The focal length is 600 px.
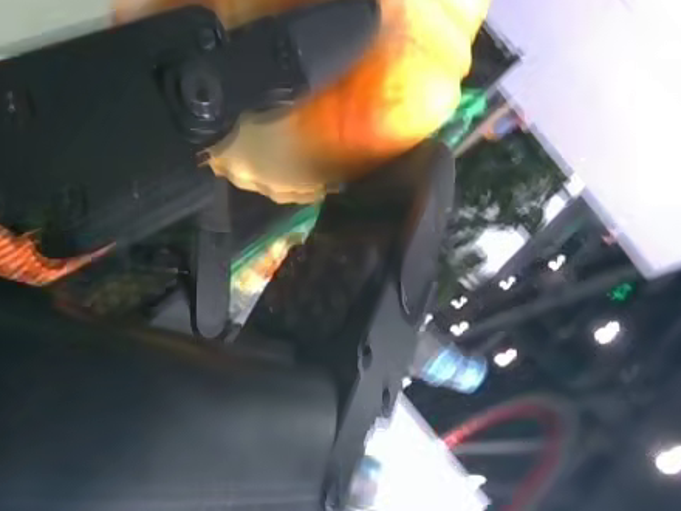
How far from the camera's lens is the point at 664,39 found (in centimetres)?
198.7

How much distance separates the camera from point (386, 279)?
0.103m

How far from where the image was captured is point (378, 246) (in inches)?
4.21

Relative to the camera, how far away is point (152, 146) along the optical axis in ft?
0.249

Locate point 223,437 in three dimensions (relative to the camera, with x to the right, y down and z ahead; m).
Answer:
(-0.012, 0.019, 0.064)

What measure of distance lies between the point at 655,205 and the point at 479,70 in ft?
5.411

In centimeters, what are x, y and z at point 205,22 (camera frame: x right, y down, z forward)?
(-1.8, -3.1, 7.9)

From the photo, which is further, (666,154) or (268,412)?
(666,154)

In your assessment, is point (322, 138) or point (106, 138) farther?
point (322, 138)

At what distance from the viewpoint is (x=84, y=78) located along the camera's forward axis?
0.234 ft

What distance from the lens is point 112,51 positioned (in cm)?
7.3

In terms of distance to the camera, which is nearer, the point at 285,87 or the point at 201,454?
the point at 201,454

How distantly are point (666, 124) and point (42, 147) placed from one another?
2.470 m

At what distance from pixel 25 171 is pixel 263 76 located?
0.034 m

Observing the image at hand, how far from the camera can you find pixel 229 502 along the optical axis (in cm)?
6.6

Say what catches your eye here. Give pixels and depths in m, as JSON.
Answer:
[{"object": "bread", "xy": [386, 31], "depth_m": 0.105}]

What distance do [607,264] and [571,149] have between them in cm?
219.1

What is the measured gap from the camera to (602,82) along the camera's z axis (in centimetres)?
224.0
